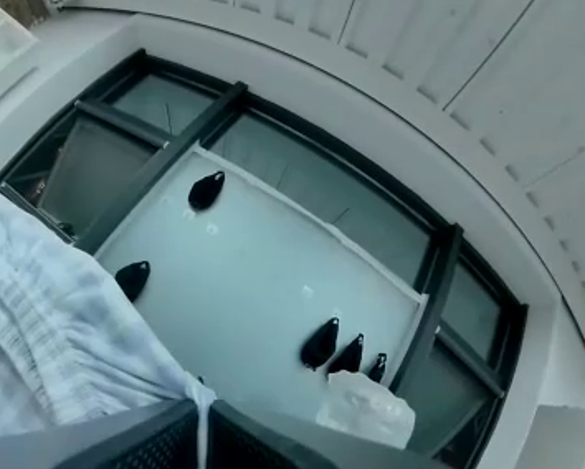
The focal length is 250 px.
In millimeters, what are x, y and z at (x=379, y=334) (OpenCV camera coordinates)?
(495, 523, 1357)

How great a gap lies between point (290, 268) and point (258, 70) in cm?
122.4

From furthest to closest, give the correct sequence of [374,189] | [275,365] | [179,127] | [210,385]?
[374,189] > [179,127] > [275,365] > [210,385]

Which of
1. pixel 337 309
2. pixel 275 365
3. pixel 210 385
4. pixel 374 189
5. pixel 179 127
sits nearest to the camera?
pixel 210 385

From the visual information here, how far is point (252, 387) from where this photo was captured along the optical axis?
1.047 m

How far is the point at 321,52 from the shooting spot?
4.613 ft

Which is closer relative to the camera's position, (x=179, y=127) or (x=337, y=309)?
(x=337, y=309)

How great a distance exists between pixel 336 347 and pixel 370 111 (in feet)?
4.208

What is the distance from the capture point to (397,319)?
4.679ft

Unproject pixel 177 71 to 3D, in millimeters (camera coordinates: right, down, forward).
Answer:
(-766, -1269, 1627)

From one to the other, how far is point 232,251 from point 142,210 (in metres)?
0.533

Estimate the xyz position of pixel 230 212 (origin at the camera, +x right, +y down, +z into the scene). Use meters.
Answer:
(-0.324, -0.125, 1.326)

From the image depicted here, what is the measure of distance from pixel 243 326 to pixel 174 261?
472 mm

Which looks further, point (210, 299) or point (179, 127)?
point (179, 127)

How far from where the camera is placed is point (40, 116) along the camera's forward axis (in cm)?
100.4

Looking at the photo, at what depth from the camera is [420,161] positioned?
1.537 metres

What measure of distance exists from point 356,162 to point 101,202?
1636mm

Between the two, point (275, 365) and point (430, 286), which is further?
point (430, 286)

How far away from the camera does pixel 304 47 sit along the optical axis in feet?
4.588

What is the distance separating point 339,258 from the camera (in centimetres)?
143.4

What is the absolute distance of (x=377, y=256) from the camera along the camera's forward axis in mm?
1619

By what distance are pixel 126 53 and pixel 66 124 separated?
28.81 inches

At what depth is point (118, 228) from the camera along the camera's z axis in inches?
41.80
